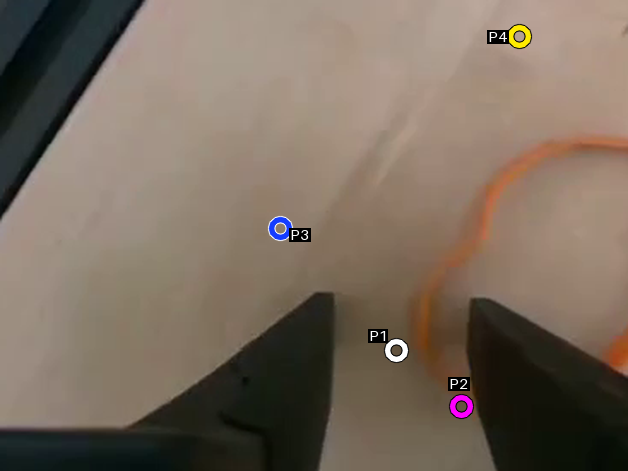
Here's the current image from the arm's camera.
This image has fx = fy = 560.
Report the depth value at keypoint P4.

Roughly 10.0 cm.

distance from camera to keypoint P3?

That's 10.4 cm.

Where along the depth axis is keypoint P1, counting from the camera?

It's roughly 10.5 cm from the lens.

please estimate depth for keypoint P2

Approximately 10.6 cm.

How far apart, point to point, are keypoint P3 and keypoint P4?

About 5.7 cm apart.

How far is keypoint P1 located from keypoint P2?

It comes to 1.7 cm.

